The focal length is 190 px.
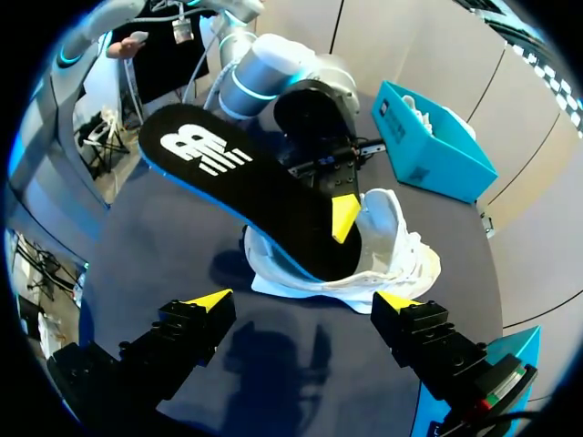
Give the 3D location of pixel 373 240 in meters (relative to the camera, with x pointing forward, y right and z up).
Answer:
(0.207, 0.079, -0.019)

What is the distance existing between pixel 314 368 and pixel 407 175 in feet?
1.344

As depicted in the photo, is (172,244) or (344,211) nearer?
(344,211)

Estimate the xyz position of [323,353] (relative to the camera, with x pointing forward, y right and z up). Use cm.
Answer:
(21.1, 2.6, -17.2)

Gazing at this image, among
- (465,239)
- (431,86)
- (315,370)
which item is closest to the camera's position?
(315,370)

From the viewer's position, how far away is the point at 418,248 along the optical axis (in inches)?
8.36

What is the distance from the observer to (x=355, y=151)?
18.6 centimetres

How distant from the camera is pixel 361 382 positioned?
0.191m

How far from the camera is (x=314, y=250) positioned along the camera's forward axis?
0.463ft

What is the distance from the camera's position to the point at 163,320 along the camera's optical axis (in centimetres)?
6.4

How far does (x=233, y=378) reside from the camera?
0.577ft

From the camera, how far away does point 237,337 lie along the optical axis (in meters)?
0.207

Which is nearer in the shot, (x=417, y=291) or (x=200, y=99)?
(x=417, y=291)

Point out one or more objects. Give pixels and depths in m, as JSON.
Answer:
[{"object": "black insole", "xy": [247, 182], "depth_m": 0.102}]

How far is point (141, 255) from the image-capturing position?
23.2 cm

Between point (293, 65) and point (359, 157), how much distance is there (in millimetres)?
187

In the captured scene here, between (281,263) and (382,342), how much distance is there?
0.196 meters

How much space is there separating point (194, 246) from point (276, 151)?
0.253 meters
